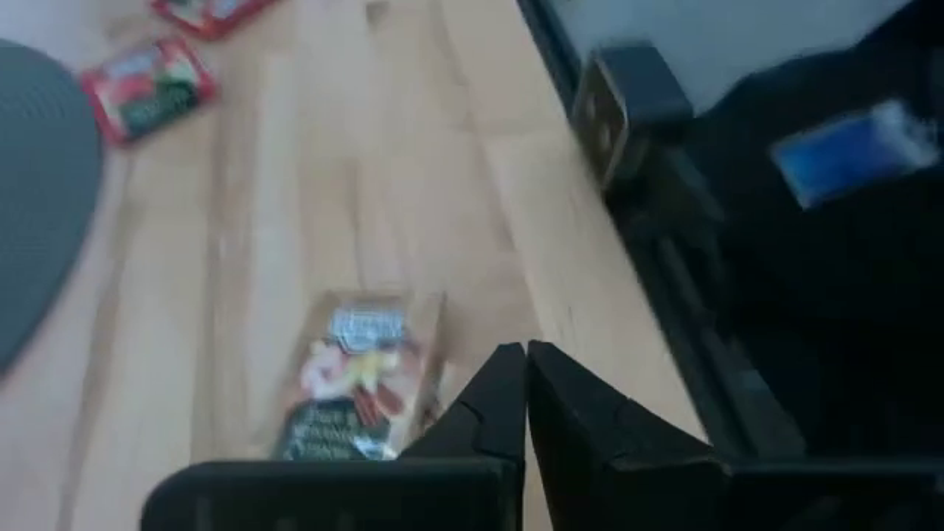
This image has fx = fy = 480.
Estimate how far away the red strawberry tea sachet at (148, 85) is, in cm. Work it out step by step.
Real span ≈ 6.5 cm
Edge pixels: (96, 112), (200, 60)
Span in the image = √((200 - 96)² + (112 - 60)²) = 116 px
Depth = focal length × real span / span in the image = 480 × 6.5 / 116 = 26.9 cm
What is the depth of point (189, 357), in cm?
19.5
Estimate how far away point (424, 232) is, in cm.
21.3
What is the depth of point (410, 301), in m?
0.192
